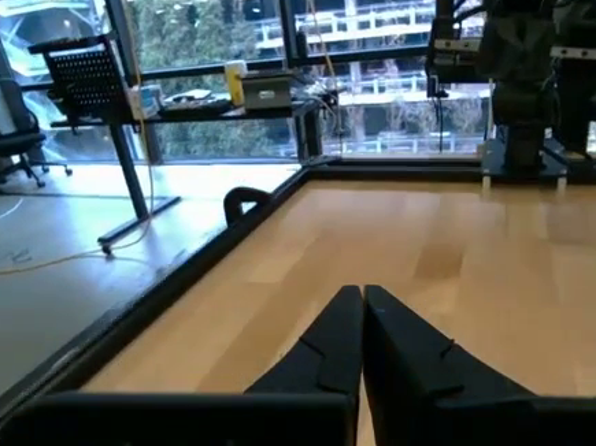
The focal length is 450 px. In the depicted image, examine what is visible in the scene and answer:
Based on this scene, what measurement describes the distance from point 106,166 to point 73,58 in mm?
2370

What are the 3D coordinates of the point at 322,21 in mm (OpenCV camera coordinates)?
(193, -1546, 3405)

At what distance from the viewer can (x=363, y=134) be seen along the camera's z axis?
11.111ft

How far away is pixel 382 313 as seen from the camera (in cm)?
8.6

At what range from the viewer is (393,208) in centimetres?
64.7

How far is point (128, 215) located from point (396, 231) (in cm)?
328.4

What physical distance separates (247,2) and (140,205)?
5.782 feet

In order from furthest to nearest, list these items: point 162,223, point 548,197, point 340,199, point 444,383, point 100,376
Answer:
point 162,223
point 340,199
point 548,197
point 100,376
point 444,383

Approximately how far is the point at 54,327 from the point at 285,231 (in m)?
2.108

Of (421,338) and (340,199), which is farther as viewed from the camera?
(340,199)

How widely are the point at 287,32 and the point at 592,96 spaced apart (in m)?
2.942

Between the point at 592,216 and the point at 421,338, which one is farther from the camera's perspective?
the point at 592,216

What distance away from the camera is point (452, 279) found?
0.447 metres

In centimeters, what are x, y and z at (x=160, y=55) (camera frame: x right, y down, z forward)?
(-114.2, -140.5, 379.4)

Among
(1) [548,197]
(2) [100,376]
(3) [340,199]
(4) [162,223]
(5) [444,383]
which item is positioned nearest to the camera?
(5) [444,383]

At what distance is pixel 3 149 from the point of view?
445.7cm

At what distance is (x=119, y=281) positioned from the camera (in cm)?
261.3

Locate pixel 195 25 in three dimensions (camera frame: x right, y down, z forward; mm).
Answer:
(-818, -1586, 3617)

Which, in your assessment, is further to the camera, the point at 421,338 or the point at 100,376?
the point at 100,376

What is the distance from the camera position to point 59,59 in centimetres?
240.3

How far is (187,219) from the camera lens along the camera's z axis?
10.899ft

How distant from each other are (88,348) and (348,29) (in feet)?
11.143

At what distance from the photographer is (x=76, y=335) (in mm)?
2189
